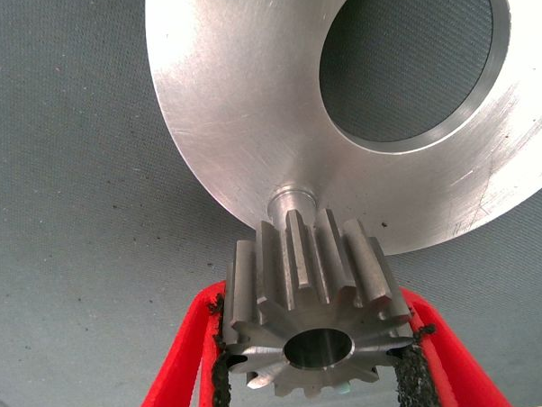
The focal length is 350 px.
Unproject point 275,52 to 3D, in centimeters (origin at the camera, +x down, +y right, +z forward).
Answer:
(-3.8, 0.1, 8.8)

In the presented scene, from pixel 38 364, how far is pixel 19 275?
0.060 metres

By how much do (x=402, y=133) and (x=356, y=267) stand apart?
0.055 m

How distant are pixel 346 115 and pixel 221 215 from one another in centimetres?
5.4

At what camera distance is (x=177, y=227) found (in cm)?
12.6

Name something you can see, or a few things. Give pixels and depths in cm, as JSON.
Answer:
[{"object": "gear", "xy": [315, 312], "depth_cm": 6.9}, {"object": "carrier pin", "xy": [290, 201], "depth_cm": 10.5}]

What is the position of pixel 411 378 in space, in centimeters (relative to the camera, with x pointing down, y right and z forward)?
(3.8, 3.0, 7.4)

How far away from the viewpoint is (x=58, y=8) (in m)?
0.086

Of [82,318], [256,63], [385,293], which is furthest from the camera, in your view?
[82,318]

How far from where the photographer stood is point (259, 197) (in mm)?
111

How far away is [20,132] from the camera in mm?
103

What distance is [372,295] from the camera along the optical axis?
69 millimetres

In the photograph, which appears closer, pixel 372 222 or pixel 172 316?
pixel 372 222

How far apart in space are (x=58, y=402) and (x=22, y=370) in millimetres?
33

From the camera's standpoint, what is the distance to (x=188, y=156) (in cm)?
10.2

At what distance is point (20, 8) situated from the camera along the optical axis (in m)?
0.086

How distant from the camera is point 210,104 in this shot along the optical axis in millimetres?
94

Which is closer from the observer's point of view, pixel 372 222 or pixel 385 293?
pixel 385 293
